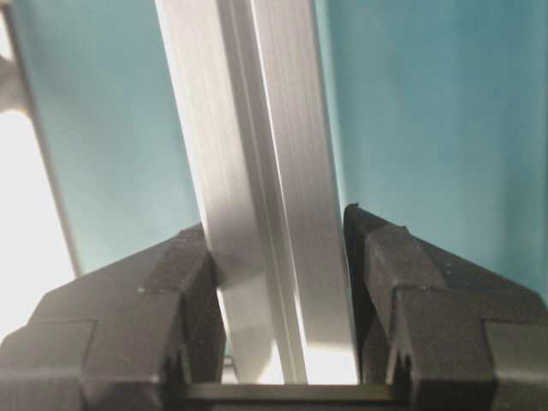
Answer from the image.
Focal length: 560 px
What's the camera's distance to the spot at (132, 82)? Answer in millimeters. approx. 504 millimeters
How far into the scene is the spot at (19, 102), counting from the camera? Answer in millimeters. approx. 524 millimeters
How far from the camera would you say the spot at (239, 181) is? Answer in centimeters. approx. 11.5 centimeters
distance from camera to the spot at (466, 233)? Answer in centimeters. approx. 51.6 centimeters
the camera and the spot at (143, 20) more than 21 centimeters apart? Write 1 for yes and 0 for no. 1
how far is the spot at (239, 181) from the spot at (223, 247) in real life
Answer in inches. approx. 0.6 inches
